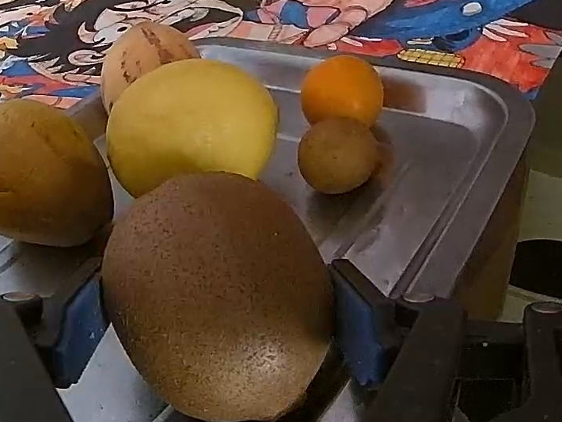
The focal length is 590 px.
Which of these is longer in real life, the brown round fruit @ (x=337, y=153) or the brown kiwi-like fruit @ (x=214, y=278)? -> The brown kiwi-like fruit
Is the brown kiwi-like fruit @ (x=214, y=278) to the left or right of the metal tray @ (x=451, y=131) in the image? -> Left
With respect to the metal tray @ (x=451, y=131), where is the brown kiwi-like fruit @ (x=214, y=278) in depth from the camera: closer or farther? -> Closer
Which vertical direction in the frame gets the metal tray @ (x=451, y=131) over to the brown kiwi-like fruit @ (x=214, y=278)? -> Down
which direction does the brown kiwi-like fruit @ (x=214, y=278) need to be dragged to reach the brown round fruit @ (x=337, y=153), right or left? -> Right
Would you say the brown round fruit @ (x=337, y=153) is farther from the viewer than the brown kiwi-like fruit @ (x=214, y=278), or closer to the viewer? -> Farther
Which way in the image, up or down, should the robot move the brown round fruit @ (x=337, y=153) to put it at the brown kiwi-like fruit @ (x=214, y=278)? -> Down
